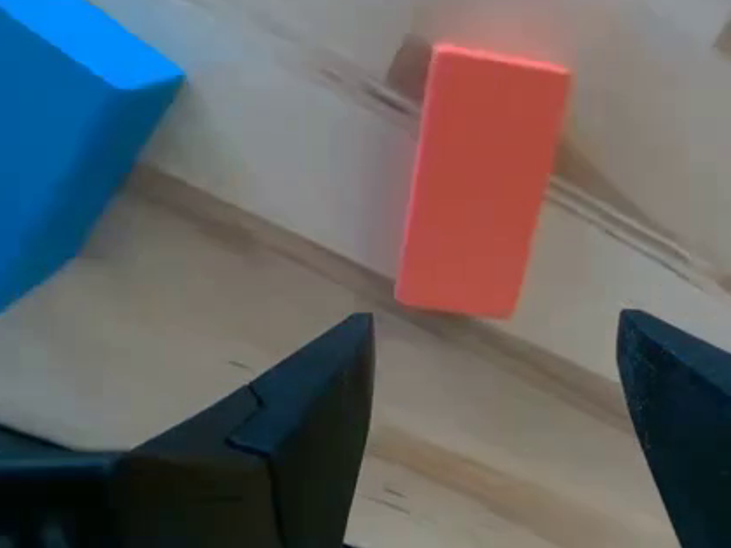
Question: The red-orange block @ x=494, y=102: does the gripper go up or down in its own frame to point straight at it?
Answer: up

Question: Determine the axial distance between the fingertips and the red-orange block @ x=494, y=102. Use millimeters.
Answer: 26 millimeters

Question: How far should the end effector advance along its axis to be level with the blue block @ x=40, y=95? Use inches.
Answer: 0.3 inches

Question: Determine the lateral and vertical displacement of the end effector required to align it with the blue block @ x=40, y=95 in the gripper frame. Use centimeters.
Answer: 8.3 centimeters left, 4.4 centimeters up

